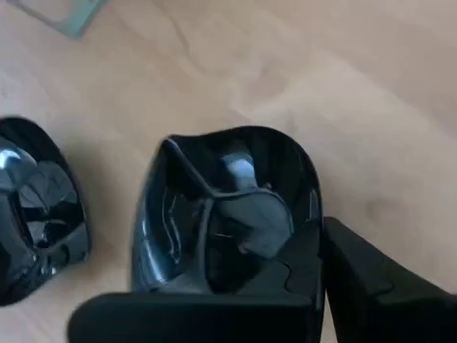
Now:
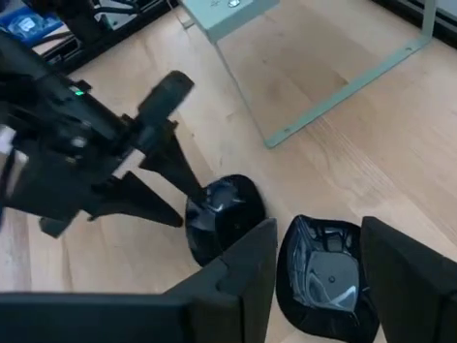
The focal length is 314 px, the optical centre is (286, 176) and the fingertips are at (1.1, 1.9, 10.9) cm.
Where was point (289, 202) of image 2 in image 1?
[129, 131]
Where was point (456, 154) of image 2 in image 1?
out of view
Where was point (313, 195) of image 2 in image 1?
[168, 104]
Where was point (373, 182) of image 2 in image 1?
[267, 46]
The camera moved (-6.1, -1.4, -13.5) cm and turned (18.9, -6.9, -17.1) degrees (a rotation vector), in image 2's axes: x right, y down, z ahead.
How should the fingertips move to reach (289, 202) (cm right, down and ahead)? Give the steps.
Same point in image 1: (129, 131)
Lens distortion: small
Corrected for the turn = (129, 131) rotated by (-18.9, 6.9, 17.1) degrees = (179, 197)
Disparity in x = 179 - 289 = -110 px
Pixels from centre = 179 - 286 = -107 px
Depth = (focal length · move right - pixels from centre · move ahead) / disparity = (314 · (-6.1) - (-107) · (-13.5)) / (-110) = (-1915.4 - 1444.5) / (-110) = -3359.9 / (-110) = 30.5 cm
Right of the camera ≈ 0.2 cm
Down from the camera ≈ 2.4 cm
Offset = (right, down, depth) - fingertips = (0.2, 2.4, 30.5) - (1.1, 1.9, 10.9) = (-0.9, 0.5, 19.6) cm
Is that point where the fingertips would close? no
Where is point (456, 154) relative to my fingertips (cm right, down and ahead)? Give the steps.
Same point in image 1: out of view, so can't triangulate
Depth by eye ≈ 28.6 cm
Right of the camera = (x - centre x) · depth / focal length = (456 - 286) · 28.6 / 314 = 15.5 cm
Down from the camera = (y - centre y) · depth / focal length = (154 - 176) · 28.6 / 314 = -2.0 cm
Offset = (right, down, depth) - fingertips = (15.5, -2.0, 28.6) - (1.1, 1.9, 10.9) = (14.4, -3.9, 17.7) cm
Is that point where the fingertips would close? no
